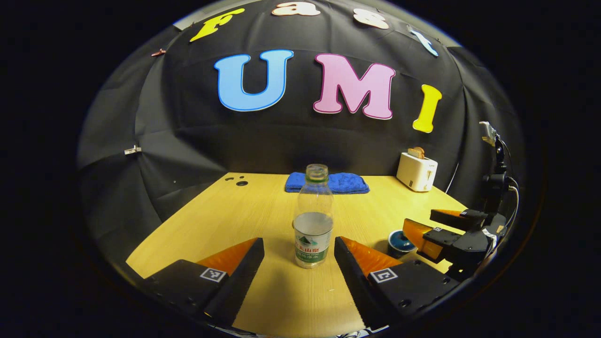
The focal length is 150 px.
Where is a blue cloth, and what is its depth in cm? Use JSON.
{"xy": [345, 183], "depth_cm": 58.0}
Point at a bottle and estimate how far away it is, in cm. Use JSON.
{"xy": [313, 221], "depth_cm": 19.7}
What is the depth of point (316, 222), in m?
0.20
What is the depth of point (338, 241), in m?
0.14
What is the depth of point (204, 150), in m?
0.60
